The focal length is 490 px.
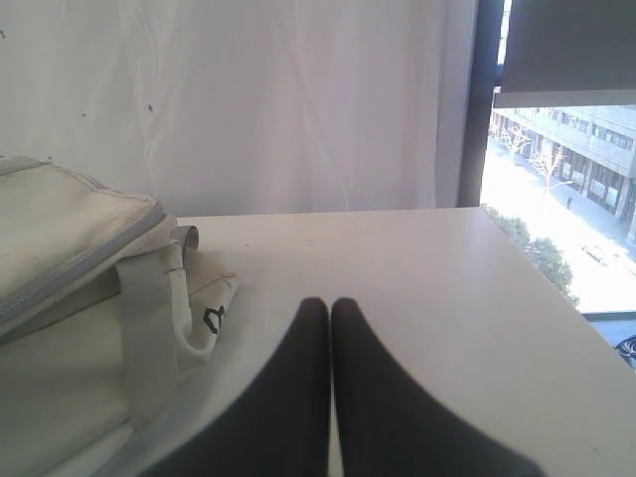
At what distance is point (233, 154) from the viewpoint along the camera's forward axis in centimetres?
77.7

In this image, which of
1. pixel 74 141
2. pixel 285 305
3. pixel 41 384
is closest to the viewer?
pixel 41 384

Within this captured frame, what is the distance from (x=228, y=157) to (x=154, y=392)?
45.4cm

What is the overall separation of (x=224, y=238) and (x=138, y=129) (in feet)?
0.727

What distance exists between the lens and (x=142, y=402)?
38.4 centimetres

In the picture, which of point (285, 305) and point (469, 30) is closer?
point (285, 305)

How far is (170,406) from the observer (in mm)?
394

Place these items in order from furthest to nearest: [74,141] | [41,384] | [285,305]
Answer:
[74,141], [285,305], [41,384]

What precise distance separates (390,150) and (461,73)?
164 mm

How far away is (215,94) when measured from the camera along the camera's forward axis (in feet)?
2.418

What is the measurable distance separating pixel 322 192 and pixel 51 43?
449 mm

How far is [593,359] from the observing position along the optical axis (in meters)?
0.446

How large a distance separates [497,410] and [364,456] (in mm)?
375

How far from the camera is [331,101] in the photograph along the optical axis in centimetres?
76.2

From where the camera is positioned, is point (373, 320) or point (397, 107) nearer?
point (373, 320)

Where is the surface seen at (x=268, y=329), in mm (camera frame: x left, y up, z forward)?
(48, -113, 488)

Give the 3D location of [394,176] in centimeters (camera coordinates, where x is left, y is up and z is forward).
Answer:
(-12.9, 6.7, 82.5)

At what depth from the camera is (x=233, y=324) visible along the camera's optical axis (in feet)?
1.632

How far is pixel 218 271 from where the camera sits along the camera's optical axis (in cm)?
54.6

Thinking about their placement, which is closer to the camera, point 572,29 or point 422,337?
point 422,337

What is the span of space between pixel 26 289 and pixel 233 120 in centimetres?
45.6

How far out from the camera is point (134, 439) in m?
0.363

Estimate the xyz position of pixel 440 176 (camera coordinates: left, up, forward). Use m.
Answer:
(-0.214, 0.069, 0.850)
